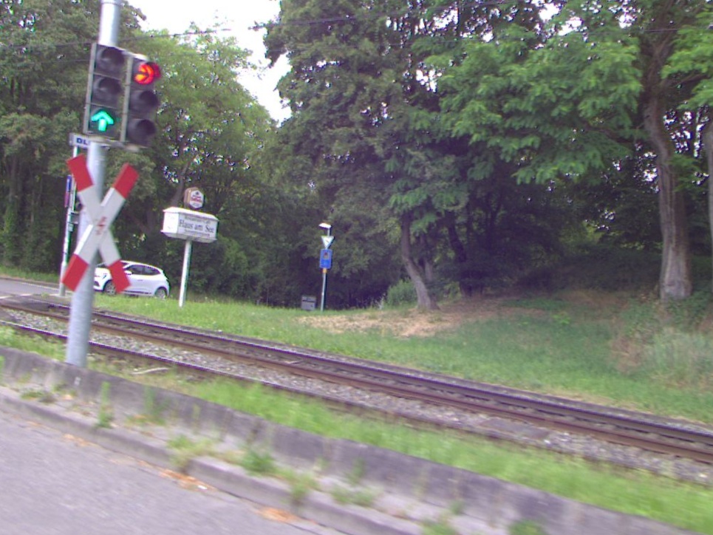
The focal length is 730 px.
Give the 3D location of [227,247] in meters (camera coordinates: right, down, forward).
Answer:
(-7.12, -1.08, 41.07)

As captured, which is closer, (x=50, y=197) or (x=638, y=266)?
(x=638, y=266)

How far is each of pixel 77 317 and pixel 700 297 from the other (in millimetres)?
15130

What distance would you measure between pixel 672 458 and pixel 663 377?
173 inches

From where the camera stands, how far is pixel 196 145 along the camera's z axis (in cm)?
4016

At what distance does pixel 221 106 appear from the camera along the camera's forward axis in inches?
1533

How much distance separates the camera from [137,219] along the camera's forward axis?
41.1 m

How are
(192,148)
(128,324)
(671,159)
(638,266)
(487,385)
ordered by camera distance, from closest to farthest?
1. (487,385)
2. (128,324)
3. (671,159)
4. (638,266)
5. (192,148)

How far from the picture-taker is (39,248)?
32.4m

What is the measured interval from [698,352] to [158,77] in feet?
35.8

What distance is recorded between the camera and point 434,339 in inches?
668

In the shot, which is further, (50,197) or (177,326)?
(50,197)

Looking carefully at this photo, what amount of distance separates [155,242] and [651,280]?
26.5m

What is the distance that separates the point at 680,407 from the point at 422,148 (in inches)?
361

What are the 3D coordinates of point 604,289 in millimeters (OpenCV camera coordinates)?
(7632, 653, 22048)

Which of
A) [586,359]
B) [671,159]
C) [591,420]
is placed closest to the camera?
[591,420]

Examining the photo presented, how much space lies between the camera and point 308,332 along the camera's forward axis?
1755 centimetres

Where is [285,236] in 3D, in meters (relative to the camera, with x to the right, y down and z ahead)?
(-4.66, -1.93, 48.62)

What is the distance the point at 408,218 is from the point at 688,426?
1132cm

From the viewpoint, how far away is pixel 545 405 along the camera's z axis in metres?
11.9

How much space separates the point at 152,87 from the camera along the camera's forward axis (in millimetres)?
7279

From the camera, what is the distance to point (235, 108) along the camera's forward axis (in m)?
37.1

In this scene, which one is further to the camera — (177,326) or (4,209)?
(4,209)
